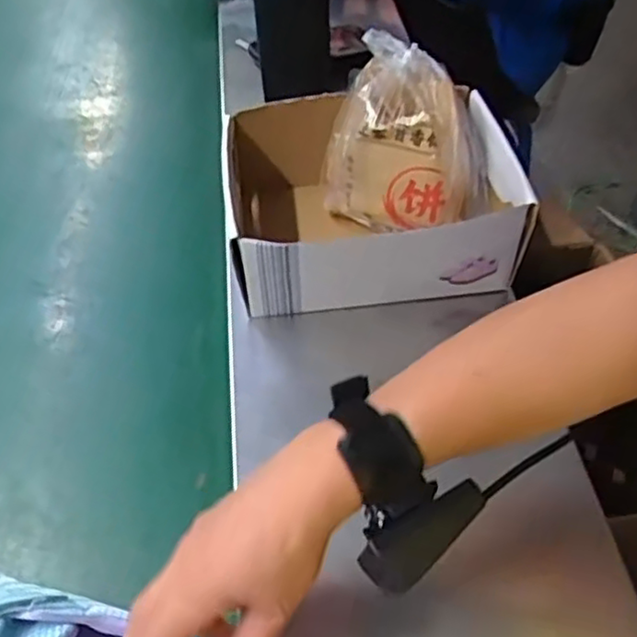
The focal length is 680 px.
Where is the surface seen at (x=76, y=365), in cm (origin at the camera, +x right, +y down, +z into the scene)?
(-20.3, 4.0, 56.1)

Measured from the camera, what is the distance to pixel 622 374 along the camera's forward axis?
0.350 meters

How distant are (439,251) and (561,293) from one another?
17.2 cm

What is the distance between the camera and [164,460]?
1.605ft

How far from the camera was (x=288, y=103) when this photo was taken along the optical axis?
24.48 inches

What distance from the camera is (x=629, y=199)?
6.091ft

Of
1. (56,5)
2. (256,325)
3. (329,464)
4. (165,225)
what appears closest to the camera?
(329,464)

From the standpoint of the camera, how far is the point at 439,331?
59.0cm

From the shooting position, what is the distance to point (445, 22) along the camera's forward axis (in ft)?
3.477

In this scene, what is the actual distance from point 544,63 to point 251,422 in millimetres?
918

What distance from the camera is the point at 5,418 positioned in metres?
0.530

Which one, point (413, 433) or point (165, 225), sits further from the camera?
point (165, 225)

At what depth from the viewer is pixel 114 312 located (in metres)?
0.592

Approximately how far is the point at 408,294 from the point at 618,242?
130.2 cm

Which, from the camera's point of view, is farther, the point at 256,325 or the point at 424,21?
the point at 424,21

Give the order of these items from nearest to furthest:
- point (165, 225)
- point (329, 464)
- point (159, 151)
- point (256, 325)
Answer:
point (329, 464), point (256, 325), point (165, 225), point (159, 151)

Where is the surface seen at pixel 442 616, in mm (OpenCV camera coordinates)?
(85, 205, 462)

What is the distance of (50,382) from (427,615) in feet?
1.136

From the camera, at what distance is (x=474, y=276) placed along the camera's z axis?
560 mm

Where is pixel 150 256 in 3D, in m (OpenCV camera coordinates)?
(-0.157, -0.058, 0.632)

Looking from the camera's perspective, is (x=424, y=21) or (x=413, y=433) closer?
(x=413, y=433)

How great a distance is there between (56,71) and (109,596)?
75.7 cm
